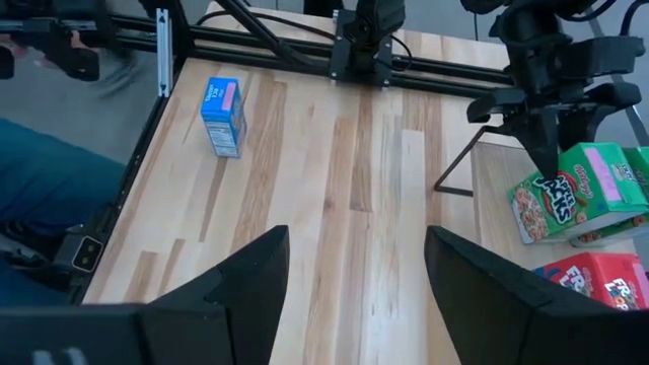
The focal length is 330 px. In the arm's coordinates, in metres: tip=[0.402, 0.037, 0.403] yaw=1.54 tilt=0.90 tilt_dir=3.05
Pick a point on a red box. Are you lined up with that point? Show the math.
Red box: at (604, 275)
Spot straight below the gripper: (313, 346)
Offset right in the picture: about 0.217 m
Offset up in the picture: about 0.029 m
Picture right, in the arm's axes = (cos(yaw), sin(yaw)) = (cos(1.54), sin(1.54)) = (0.031, 1.000)
Picture up, in the arm's axes = (-sin(yaw), cos(yaw)) = (-1.000, 0.031)
Move = offset right * picture right + offset up * picture up = 0.217 * (0.031, 1.000) + 0.029 * (-1.000, 0.031) = (-0.022, 0.218) m
Target = tip + move = (0.402, 0.037) + (-0.022, 0.218) = (0.380, 0.255) m
Length of the move = sqrt((-0.022)^2 + 0.218^2) = 0.219 m
Lined up (within 0.02 m)? 0.219 >= 0.02, so no
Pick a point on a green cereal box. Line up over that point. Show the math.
Green cereal box: at (571, 204)
Spot straight below the gripper: (313, 346)
Offset right in the picture: about 0.249 m
Offset up in the picture: about 0.110 m
Picture right, in the arm's axes = (cos(yaw), sin(yaw)) = (cos(1.54), sin(1.54)) = (0.031, 1.000)
Picture up, in the arm's axes = (-sin(yaw), cos(yaw)) = (-1.000, 0.031)
Move = offset right * picture right + offset up * picture up = 0.249 * (0.031, 1.000) + 0.110 * (-1.000, 0.031) = (-0.102, 0.252) m
Target = tip + move = (0.402, 0.037) + (-0.102, 0.252) = (0.300, 0.289) m
Length of the move = sqrt((-0.102)^2 + 0.252^2) = 0.272 m
Lined up before moving (within 0.02 m)? 0.272 >= 0.02, so no
